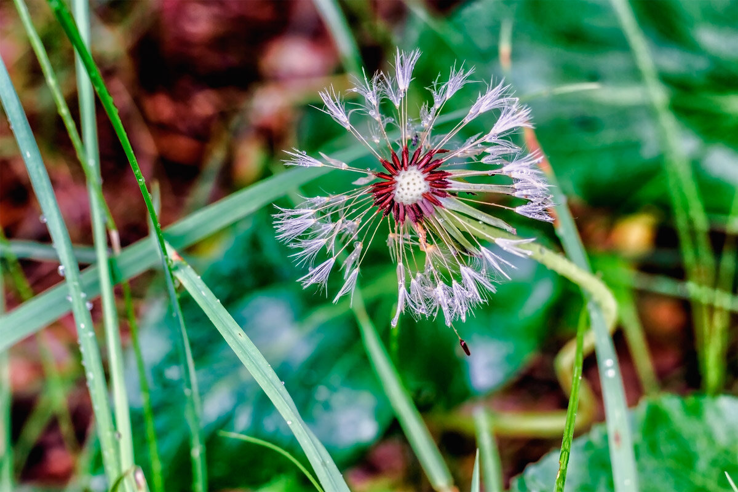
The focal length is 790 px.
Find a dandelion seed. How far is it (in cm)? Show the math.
Pixel: (420, 194)
Edge pixels: (318, 289), (516, 99)
Size in pixels = √((516 − 318)² + (289 − 99)²) = 274 px
Physical size ≈ 3.7 cm
Depth = focal length × physical size / size in pixels = 790 × 3.7 / 274 = 10.7 cm
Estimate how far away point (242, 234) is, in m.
0.15
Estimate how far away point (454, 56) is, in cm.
15.2
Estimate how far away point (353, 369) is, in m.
0.15
